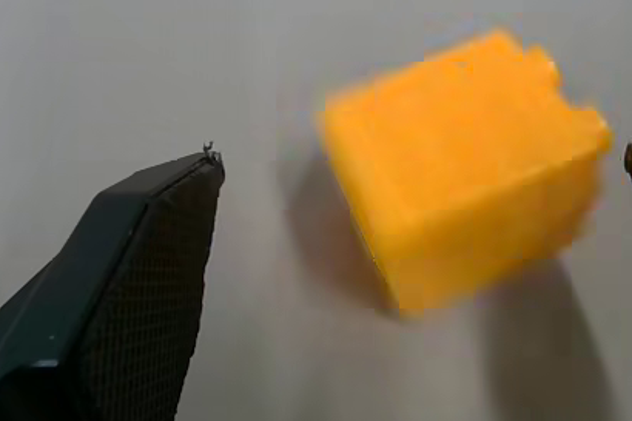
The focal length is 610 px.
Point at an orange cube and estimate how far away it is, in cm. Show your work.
Location: (463, 167)
Edges: (352, 214), (599, 113)
Span in the image = √((599 − 352)² + (214 − 113)²) = 267 px
True span ≈ 4.5 cm
Depth = focal length × true span ÷ span in the image = 610 × 4.5 ÷ 267 = 10.3 cm
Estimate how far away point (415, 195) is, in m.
0.096
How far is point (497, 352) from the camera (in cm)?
11.4
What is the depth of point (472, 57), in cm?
11.3
